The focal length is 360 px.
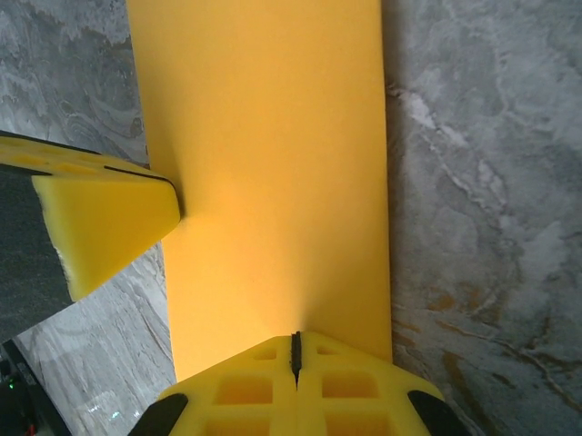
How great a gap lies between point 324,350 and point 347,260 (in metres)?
0.021

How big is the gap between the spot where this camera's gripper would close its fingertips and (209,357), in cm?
4.6

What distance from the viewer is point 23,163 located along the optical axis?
0.094 m

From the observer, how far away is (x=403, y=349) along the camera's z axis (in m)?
0.077

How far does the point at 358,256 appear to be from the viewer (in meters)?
0.078

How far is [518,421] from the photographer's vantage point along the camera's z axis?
0.064 metres

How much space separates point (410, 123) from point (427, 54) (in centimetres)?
1.2

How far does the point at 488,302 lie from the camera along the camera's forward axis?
0.063 meters

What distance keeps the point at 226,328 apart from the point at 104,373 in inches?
5.92

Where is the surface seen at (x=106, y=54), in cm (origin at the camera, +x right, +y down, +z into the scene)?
(-7.1, -6.2, 13.4)

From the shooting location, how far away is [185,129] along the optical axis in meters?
0.109

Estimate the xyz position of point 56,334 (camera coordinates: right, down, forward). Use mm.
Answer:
(-182, 90, 271)

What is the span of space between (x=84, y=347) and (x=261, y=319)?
0.190 meters

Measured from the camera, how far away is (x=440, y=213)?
6.6 centimetres

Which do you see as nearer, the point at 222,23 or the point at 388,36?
the point at 388,36

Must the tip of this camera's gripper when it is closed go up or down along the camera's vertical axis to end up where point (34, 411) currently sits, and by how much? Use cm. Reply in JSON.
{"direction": "down", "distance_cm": 16.2}

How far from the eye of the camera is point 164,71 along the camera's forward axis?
111 mm

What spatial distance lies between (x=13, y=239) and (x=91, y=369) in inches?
7.16

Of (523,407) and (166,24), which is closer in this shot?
(523,407)

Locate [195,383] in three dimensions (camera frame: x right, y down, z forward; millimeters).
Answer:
(-19, 32, 67)

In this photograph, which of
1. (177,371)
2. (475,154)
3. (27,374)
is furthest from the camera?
(27,374)

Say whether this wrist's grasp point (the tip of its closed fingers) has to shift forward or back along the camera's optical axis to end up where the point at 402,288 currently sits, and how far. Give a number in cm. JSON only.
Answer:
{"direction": "back", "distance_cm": 1.9}

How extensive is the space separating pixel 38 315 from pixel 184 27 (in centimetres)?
8.9

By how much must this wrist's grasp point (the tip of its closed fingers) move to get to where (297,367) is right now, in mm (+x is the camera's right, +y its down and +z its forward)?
(0, -5, -21)

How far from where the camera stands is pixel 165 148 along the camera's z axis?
0.119 meters

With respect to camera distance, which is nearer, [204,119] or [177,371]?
[204,119]

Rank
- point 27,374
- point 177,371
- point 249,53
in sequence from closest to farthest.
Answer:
point 249,53, point 177,371, point 27,374
